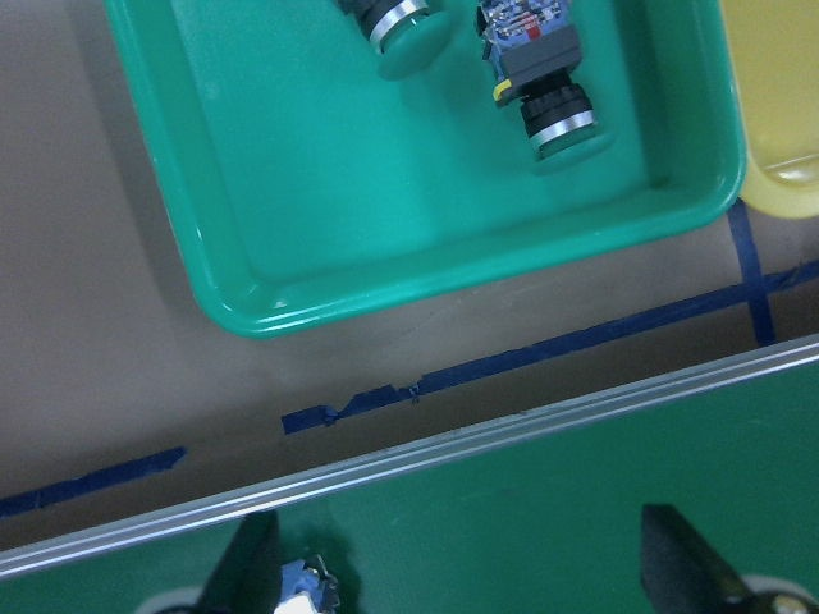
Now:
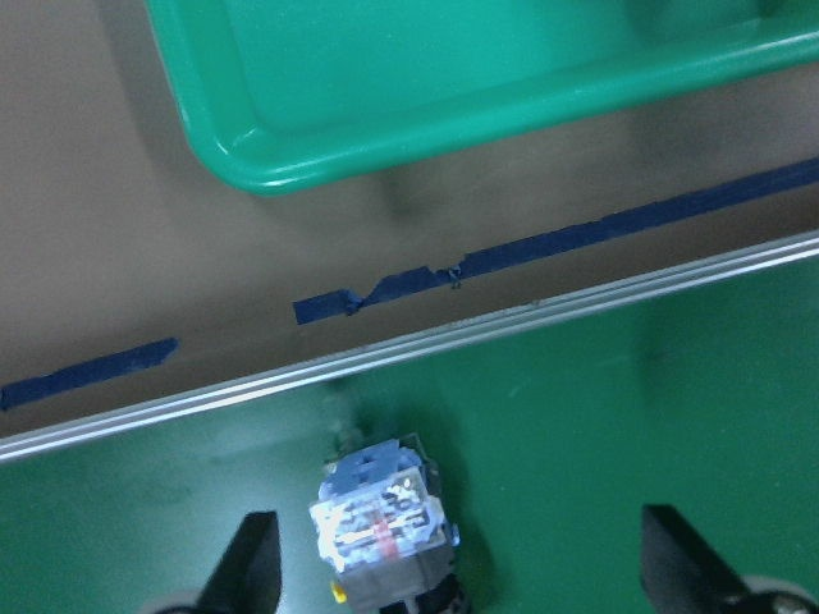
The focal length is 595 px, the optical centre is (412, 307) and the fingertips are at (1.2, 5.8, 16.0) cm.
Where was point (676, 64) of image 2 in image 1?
[587, 232]
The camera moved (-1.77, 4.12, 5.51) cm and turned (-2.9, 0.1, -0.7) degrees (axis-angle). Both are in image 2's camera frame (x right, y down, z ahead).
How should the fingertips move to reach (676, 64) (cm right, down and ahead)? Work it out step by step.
Same point in image 1: (587, 232)
Lens distortion: small
Without the rotation = (587, 232) rotated by (2.9, -0.1, 0.7) degrees = (588, 203)
Shift in y = 203 - 64 = 139 px
Pixels from centre = 203 - 307 = -104 px
Depth = (focal length * move down - pixels from centre * move ahead) / shift = (595 * 4.12 - (-104) * 5.51) / 139 = (2451.4 - (-573.04)) / 139 = 3024.44 / 139 = 21.8 cm
Right of the camera = (x - centre x) * depth / focal length = (676 - 412) * 21.8 / 595 = 9.7 cm
Down from the camera = (y - centre y) * depth / focal length = (64 - 307) * 21.8 / 595 = -8.9 cm
From the fingertips = (right, down, depth) - fingertips = (9.7, -8.9, 21.8) - (1.2, 5.8, 16.0) = (8.5, -14.7, 5.8) cm
Is that point where the fingertips would close? no
